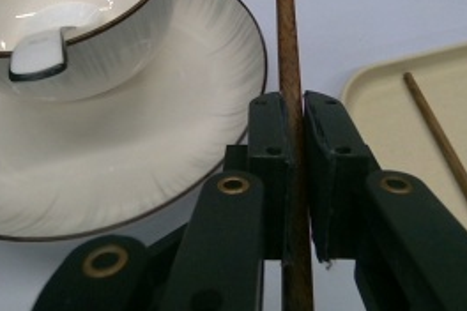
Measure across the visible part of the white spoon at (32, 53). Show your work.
Real span ~ 1.9 cm
Opposite edges: (11, 53), (66, 53)
Span in pixels = 66 - 11 = 55 px
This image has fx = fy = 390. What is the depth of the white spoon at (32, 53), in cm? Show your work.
Distance = focal length * real span / span in pixels = 390 * 1.9 / 55 = 13.5 cm
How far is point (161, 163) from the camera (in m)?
0.190
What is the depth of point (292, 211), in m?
0.086
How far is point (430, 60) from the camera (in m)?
0.230
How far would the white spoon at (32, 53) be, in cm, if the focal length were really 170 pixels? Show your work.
Distance = focal length * real span / span in pixels = 170 * 1.9 / 55 = 5.9 cm
